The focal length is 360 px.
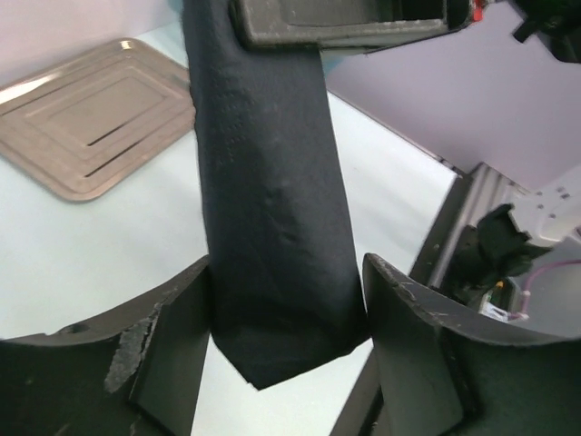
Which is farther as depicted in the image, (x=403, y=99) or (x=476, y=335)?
(x=403, y=99)

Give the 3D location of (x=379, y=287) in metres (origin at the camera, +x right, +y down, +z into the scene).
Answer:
(0.030, 0.023, 0.125)

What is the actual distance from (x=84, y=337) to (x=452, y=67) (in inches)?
31.64

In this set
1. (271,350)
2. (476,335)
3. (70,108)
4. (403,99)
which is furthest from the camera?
(403,99)

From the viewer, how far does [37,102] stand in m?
0.563

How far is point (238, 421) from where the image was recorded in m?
0.390

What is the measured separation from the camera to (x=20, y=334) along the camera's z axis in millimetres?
383

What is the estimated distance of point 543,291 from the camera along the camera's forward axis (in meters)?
0.620

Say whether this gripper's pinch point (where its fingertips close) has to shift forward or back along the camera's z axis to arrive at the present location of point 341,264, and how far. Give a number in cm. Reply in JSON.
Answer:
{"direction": "back", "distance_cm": 3.6}

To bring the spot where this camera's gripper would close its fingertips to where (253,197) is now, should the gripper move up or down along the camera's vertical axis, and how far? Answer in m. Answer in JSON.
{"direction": "up", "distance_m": 0.024}

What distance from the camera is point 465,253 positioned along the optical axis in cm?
57.4

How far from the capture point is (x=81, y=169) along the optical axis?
0.515 m

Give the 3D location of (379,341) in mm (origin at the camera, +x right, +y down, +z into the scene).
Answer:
(30, 43, 126)

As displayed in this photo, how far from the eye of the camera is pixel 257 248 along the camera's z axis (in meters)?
0.107

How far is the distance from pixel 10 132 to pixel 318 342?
2.002ft

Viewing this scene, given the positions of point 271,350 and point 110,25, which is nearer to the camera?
point 271,350

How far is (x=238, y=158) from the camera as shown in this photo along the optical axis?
100 millimetres

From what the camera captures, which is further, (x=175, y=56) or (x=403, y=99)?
(x=403, y=99)

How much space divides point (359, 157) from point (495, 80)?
0.989 feet

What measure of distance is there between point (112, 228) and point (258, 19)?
45.5 centimetres

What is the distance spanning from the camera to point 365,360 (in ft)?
1.540

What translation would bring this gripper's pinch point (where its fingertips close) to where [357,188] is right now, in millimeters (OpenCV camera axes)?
(117, -76, 496)

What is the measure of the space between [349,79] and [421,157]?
0.261 meters

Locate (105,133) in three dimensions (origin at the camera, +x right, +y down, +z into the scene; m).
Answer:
(-0.302, -0.141, 0.565)

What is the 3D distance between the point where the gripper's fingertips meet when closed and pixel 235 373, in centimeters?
32.0

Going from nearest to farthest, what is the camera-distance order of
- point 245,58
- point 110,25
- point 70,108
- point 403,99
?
point 245,58 < point 70,108 < point 110,25 < point 403,99

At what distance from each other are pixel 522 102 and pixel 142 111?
708 mm
